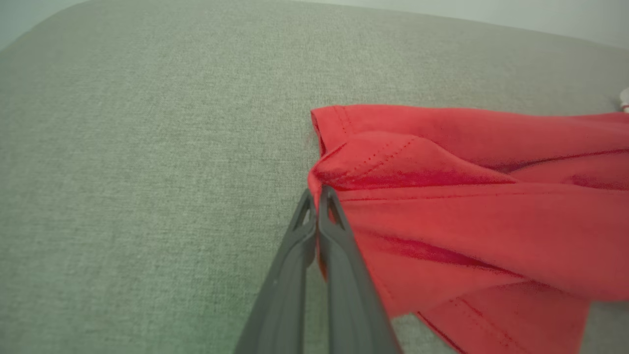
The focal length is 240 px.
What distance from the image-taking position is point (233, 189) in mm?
126

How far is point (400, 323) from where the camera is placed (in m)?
0.106

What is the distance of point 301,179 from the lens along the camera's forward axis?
13.2 cm

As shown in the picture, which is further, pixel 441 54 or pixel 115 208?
pixel 441 54

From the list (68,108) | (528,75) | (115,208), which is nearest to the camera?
(115,208)

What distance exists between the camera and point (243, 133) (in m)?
0.145

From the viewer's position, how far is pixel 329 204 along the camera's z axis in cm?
10.0

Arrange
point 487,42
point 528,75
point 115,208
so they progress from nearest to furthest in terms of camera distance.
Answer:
point 115,208 < point 528,75 < point 487,42

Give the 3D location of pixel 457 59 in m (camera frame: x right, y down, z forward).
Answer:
(0.130, -0.115, 0.211)

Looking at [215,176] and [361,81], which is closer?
[215,176]

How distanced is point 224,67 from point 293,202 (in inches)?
5.00

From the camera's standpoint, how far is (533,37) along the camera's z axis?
0.273 meters

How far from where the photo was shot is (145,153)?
5.29 inches

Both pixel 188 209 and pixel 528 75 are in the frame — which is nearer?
pixel 188 209

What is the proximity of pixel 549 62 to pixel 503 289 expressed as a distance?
265 millimetres

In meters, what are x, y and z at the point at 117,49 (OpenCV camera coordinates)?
(-0.165, -0.115, 0.190)

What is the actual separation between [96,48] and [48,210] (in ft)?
0.518

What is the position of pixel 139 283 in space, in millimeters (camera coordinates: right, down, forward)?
(-78, 43, 104)

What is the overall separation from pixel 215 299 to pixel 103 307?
4.9 centimetres

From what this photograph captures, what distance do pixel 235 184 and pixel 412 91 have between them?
0.144 metres

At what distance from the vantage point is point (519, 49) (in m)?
0.241

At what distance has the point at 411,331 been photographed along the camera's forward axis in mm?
106

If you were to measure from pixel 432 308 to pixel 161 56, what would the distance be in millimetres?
248
